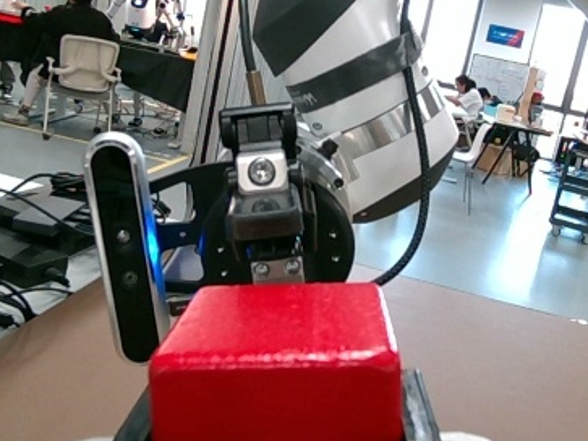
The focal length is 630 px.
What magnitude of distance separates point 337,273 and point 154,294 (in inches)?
3.86

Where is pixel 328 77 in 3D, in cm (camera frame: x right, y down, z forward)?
(2.1, -9.0, 38.8)

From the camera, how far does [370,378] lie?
130 millimetres

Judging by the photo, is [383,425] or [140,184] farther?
[140,184]

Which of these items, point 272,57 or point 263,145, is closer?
point 263,145

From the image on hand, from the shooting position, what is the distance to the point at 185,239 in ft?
1.067

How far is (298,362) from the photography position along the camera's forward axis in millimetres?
131

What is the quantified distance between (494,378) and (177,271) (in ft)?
2.358

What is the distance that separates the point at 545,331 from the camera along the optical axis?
45.51 inches

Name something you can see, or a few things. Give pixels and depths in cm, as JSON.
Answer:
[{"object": "red block", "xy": [277, 419], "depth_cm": 13.2}]

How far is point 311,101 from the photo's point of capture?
1.309ft

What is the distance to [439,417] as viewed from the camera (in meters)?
0.820

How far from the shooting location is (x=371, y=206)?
16.24 inches

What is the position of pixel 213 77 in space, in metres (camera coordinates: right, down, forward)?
(-0.168, -0.299, 1.295)

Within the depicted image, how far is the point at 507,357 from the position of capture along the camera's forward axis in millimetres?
1028

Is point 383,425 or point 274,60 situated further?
point 274,60

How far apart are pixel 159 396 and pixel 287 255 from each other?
0.163 metres

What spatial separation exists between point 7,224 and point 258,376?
3.458ft
